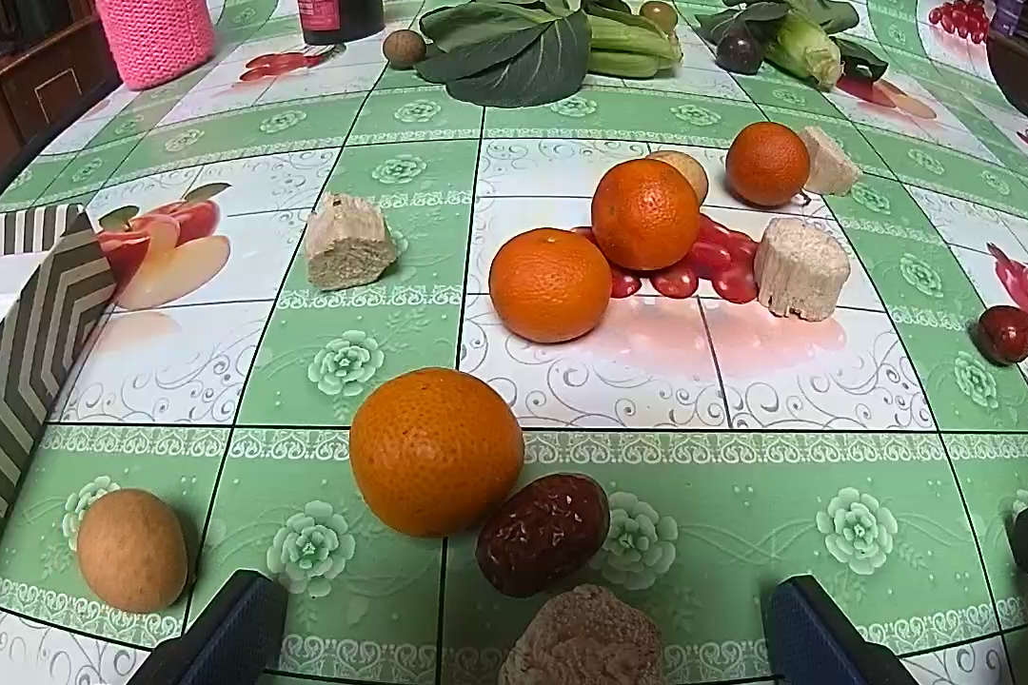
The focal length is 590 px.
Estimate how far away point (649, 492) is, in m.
0.129
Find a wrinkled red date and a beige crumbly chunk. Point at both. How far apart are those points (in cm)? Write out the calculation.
Wrinkled red date: at (543, 533), depth ≈ 10.7 cm
Beige crumbly chunk: at (581, 683), depth ≈ 8.9 cm
Gap across the image ≈ 2.3 cm
Depth gap = 10.7 - 8.9 = 1.8 cm
Straight-line distance = sqrt(gap across the image^2 + depth gap^2) = sqrt(2.3^2 + 1.8^2) = 2.9 cm
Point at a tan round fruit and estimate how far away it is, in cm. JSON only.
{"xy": [133, 550], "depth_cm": 9.6}
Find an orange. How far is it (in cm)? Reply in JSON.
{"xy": [435, 450], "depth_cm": 10.2}
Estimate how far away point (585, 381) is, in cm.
14.6
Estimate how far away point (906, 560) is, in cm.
11.7
